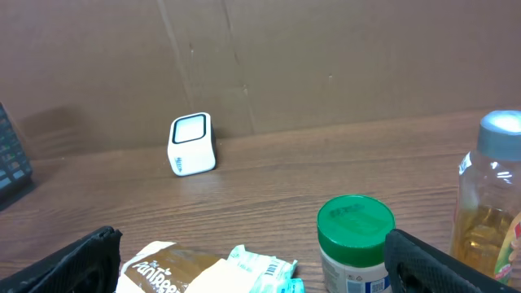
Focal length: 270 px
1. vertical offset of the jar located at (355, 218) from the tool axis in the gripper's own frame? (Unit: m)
0.082 m down
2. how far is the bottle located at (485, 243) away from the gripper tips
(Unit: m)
0.208 m
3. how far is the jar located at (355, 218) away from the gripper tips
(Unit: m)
0.162 m
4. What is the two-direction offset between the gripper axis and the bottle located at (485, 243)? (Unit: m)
0.174 m right, 0.081 m down
